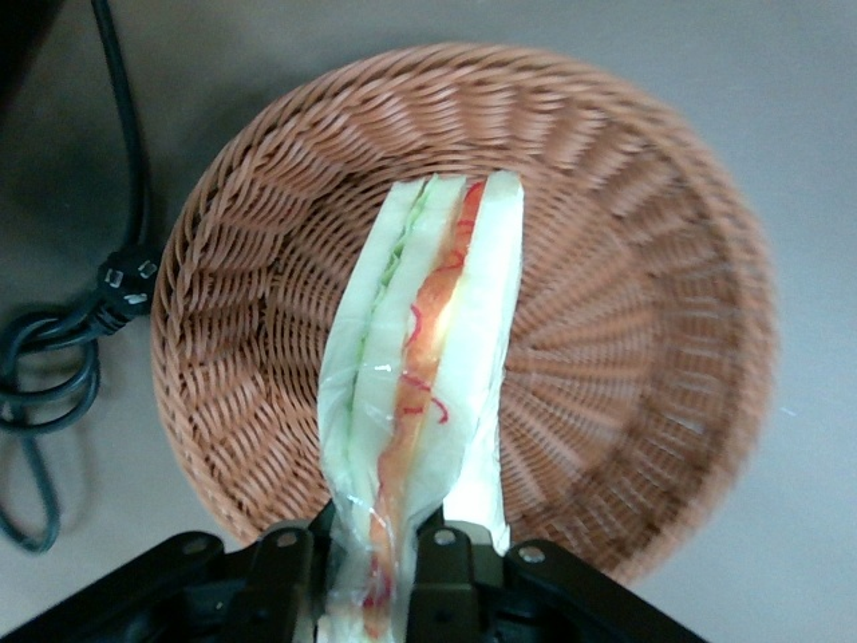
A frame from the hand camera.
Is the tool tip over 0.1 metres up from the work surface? Yes
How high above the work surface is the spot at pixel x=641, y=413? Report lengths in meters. 0.017
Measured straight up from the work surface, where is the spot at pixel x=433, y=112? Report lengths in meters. 0.034
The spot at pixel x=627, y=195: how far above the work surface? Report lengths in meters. 0.026
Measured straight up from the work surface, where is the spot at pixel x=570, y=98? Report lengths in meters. 0.050
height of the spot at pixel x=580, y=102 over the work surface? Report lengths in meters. 0.051
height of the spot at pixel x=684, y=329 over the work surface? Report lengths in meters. 0.026
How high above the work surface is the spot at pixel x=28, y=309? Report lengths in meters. 0.000
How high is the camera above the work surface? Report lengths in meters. 0.282
